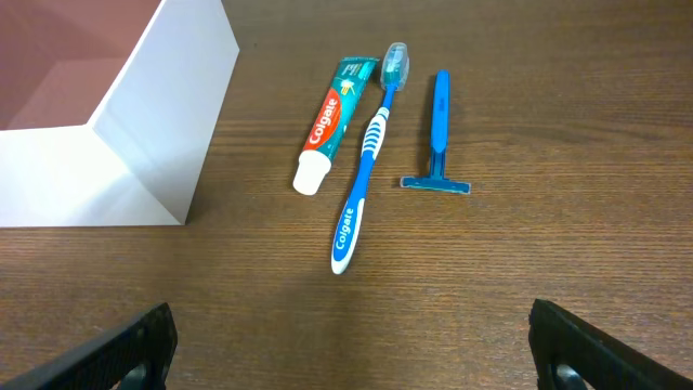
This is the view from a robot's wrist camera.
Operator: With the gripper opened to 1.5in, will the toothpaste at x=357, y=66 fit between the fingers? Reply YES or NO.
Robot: YES
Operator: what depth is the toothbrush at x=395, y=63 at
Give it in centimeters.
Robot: approximately 27.0cm
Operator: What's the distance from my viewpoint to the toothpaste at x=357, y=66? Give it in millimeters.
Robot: approximately 287mm
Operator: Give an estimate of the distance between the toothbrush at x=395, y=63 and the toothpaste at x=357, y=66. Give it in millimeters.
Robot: approximately 33mm
